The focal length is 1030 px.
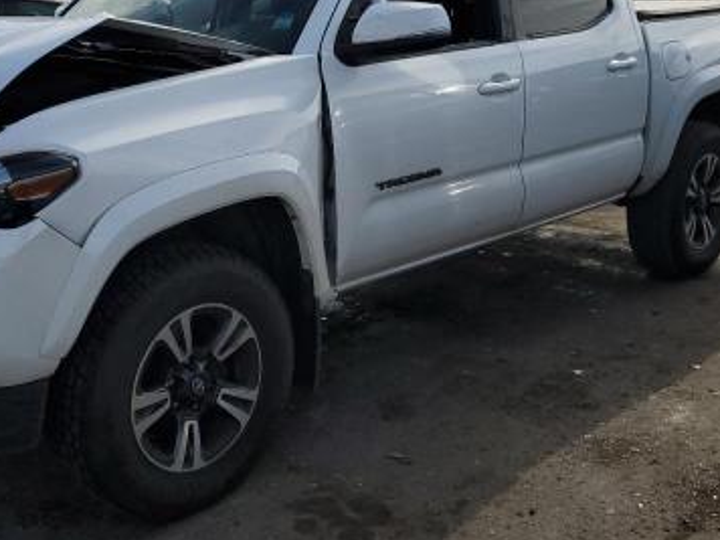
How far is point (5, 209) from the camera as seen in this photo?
9.07 ft

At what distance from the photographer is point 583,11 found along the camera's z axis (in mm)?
5006

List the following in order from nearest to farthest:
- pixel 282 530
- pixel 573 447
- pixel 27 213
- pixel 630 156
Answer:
pixel 27 213, pixel 282 530, pixel 573 447, pixel 630 156

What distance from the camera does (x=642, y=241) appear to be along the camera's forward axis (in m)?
5.73

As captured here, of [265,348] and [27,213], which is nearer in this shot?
[27,213]

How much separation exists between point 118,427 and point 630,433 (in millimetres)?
2011

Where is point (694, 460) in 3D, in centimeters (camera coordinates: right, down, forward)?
(118, 67, 388)

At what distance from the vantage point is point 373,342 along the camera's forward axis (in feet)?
16.4

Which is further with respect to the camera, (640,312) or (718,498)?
(640,312)

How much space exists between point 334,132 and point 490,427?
4.34 feet

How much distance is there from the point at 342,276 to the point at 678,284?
109 inches

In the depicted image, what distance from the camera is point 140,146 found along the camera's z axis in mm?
2997

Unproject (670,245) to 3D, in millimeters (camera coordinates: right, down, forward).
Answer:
(1625, -137, 5666)

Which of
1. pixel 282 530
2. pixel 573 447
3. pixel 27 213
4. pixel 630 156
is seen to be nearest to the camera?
pixel 27 213

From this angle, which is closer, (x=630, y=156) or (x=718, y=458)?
(x=718, y=458)

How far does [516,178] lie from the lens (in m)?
4.52

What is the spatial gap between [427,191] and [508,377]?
994 mm

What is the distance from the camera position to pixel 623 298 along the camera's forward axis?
5.65 m

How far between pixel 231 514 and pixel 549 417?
1.40 meters

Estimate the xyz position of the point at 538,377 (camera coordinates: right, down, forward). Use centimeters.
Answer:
(76, 45, 460)

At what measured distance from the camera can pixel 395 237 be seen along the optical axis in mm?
3967

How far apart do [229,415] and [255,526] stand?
14.4 inches

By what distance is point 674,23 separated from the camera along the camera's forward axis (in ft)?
18.1
